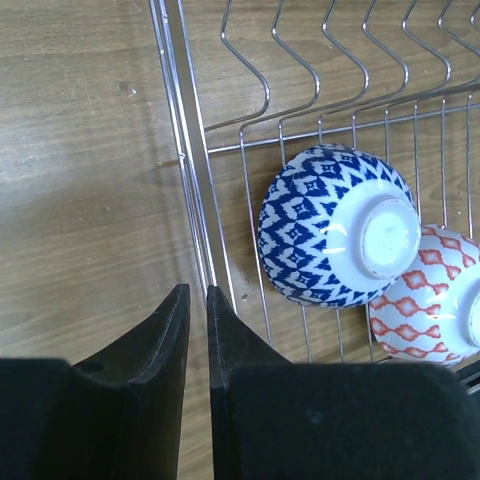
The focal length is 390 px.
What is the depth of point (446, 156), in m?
0.35
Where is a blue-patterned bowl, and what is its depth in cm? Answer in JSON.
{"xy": [339, 227], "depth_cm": 22.6}
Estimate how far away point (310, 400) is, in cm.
3.2
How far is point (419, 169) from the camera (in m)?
0.34
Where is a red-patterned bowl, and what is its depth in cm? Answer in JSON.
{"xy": [448, 309], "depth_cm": 27.2}
